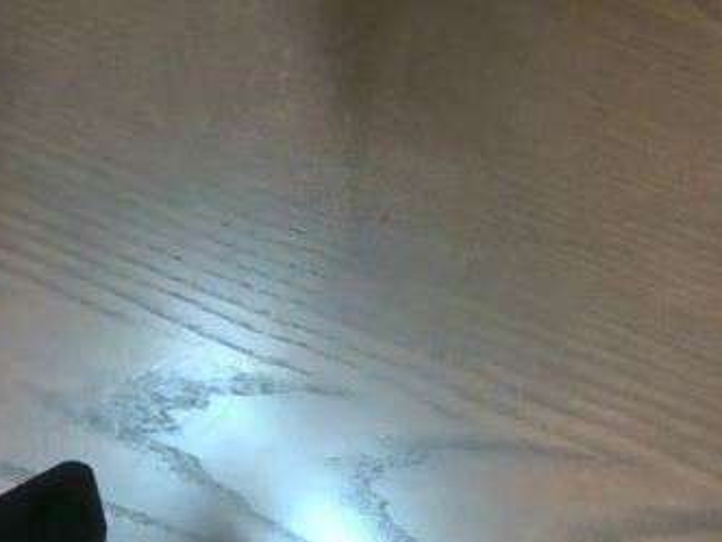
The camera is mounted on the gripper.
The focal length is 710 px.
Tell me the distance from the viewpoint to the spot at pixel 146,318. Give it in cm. 28.4 cm
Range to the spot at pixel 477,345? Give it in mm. 288 mm
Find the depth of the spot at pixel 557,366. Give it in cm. 29.1 cm
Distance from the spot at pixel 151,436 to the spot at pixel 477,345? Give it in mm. 136 mm
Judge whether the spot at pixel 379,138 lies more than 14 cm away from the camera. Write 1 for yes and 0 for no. 1
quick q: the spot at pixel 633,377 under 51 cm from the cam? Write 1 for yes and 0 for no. 1
